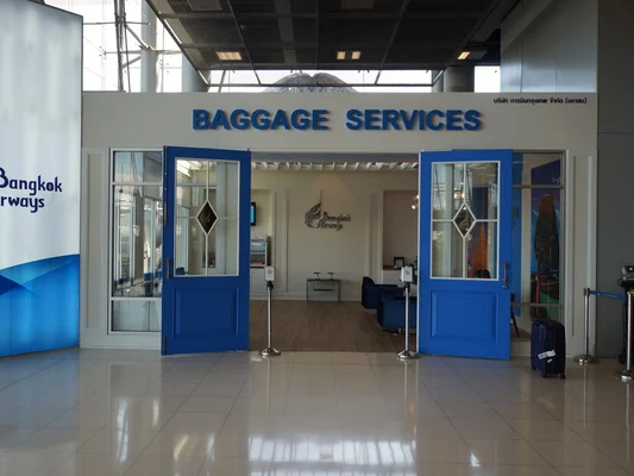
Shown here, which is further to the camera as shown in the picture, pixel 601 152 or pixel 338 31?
pixel 338 31

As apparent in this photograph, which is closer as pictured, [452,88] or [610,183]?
[610,183]

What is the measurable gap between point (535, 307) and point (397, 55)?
563 cm

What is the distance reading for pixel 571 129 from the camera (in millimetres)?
7072

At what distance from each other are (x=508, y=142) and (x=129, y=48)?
252 inches

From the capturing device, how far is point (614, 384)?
575 cm

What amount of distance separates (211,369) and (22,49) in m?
4.37

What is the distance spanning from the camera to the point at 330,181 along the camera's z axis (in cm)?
1356

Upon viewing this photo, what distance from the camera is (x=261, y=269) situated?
13490mm

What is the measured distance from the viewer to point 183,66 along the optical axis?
424 inches

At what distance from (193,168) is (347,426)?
3.89 metres

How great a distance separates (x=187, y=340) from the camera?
6.77 meters

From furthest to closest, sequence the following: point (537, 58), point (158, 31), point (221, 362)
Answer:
point (158, 31) > point (537, 58) > point (221, 362)

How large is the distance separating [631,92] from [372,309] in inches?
237

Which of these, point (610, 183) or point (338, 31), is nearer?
point (610, 183)

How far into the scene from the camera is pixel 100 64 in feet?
28.9

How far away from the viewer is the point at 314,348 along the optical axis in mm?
7436

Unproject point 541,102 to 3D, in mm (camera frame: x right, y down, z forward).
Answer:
(2835, -1704, 7132)

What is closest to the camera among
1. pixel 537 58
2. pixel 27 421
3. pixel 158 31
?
pixel 27 421

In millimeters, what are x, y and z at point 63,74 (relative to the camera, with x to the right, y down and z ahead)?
(-3151, -2034, 6857)

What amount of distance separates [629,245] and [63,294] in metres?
7.07

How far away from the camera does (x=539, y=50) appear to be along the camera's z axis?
842cm

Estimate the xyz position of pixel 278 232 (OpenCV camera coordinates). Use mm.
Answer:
(-926, -129, 13526)
